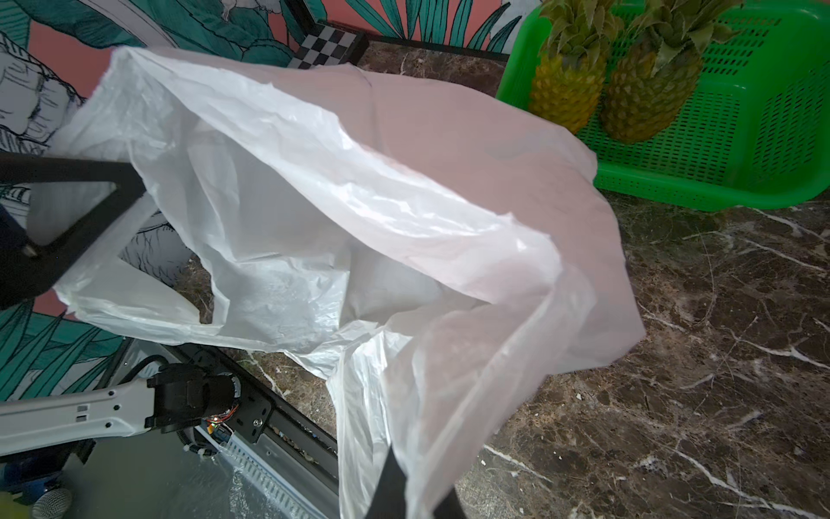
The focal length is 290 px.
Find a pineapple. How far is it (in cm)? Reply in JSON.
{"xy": [566, 89], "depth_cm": 39.8}
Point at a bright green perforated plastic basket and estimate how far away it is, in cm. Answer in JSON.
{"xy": [742, 150], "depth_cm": 41.0}
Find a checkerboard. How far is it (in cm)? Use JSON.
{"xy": [327, 47], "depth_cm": 65.0}
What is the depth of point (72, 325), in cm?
55.5
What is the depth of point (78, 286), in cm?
16.2
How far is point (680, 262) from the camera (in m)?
0.408
